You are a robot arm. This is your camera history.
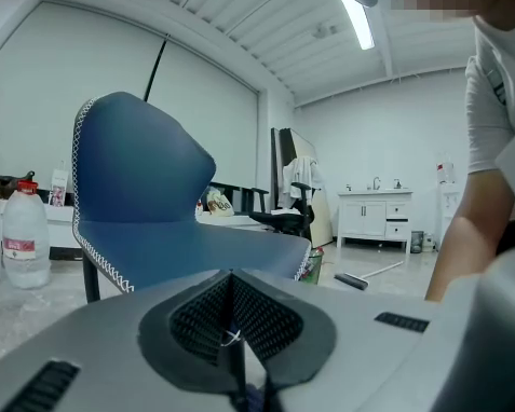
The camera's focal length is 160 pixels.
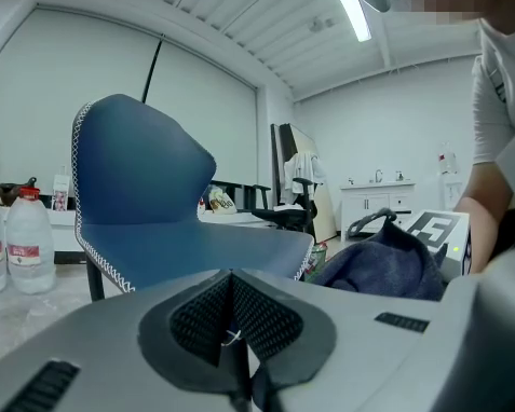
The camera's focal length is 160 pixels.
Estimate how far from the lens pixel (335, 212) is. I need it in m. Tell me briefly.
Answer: It's about 2.87 m away.
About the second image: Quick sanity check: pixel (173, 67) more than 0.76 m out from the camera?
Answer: Yes
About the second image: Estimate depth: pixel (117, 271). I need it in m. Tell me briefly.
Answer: Estimated at 0.14 m.
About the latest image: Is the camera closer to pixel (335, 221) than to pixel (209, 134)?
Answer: No
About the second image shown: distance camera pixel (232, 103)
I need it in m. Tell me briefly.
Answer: 2.16 m.
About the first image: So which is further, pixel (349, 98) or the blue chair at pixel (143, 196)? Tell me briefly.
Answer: Farther: pixel (349, 98)
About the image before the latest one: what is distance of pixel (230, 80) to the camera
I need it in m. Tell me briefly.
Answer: Close to 2.12 m.
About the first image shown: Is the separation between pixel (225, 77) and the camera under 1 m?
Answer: No
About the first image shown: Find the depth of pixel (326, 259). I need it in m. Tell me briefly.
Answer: Maybe 1.71 m.
